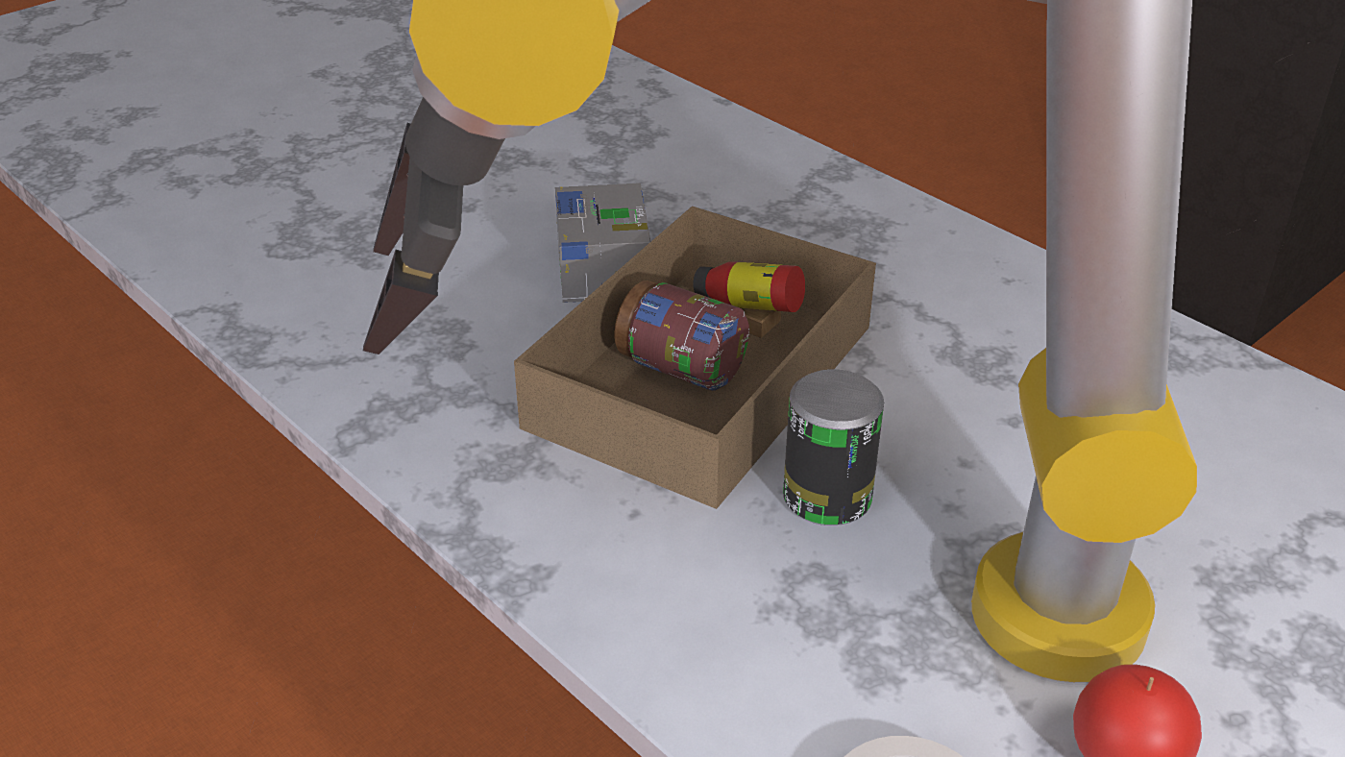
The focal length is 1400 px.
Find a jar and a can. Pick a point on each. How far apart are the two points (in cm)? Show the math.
Jar: pixel (682, 333), depth: about 123.8 cm
Can: pixel (832, 447), depth: about 108.7 cm
Gap in the image plane: about 14.8 cm
Depth gap = 123.8 - 108.7 = 15.1 cm
Total distance = sqrt(gap in the image plane^2 + depth gap^2) = sqrt(14.8^2 + 15.1^2) = 21.1 cm
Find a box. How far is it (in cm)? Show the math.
Location: (598, 234)
Edges: (558, 245), (650, 238)
Apparent size = sqrt((650 - 558)^2 + (245 - 238)^2) = 92 px
Physical size: about 9.0 cm
Distance from the camera = focal length * physical size / apparent size = 1400 * 9.0 / 92 = 137.0 cm
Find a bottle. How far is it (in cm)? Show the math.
Location: (752, 285)
Edges: (693, 281), (804, 289)
Apparent size = sqrt((804 - 693)^2 + (289 - 281)^2) = 111 px
Physical size: about 10.8 cm
Distance from the camera = focal length * physical size / apparent size = 1400 * 10.8 / 111 = 136.2 cm
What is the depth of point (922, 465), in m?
1.203
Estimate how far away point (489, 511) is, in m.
1.155
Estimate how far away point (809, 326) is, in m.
1.359
